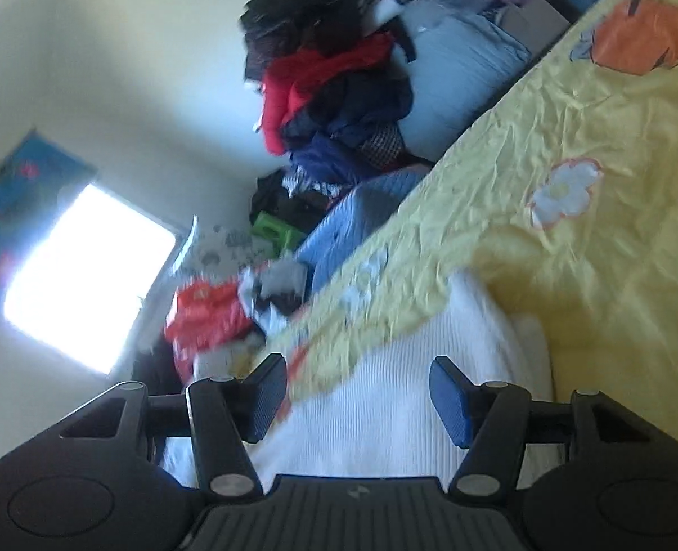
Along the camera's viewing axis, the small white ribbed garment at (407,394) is 27 cm out.
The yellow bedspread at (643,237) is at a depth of 17 cm.
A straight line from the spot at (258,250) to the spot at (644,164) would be 209 cm long.
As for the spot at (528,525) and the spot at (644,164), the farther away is the spot at (644,164).
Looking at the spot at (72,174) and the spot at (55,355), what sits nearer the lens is the spot at (55,355).
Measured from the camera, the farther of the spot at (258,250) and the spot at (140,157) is the spot at (140,157).
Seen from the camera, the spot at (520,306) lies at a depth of 24 cm.
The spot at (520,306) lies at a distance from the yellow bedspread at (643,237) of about 9 cm.
